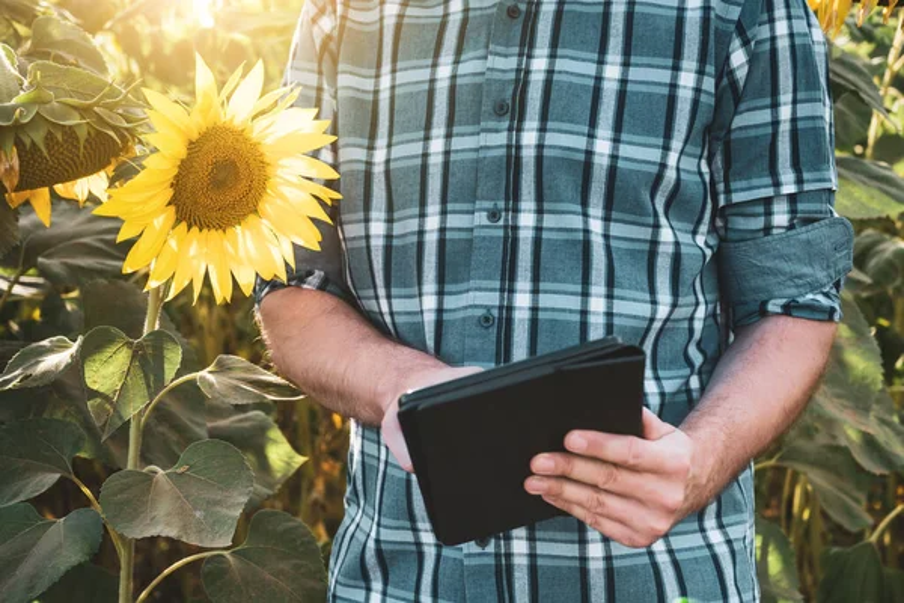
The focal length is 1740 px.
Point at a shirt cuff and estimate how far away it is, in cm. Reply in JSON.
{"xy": [787, 273], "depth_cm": 152.1}
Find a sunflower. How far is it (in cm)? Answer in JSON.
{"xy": [225, 186], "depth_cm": 145.6}
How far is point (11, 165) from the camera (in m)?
1.365
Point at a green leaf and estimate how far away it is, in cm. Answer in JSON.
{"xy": [183, 496], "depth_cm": 141.3}
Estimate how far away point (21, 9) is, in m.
1.622
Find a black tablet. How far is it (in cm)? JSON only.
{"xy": [511, 431], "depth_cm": 126.2}
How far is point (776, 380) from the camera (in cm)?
148.0
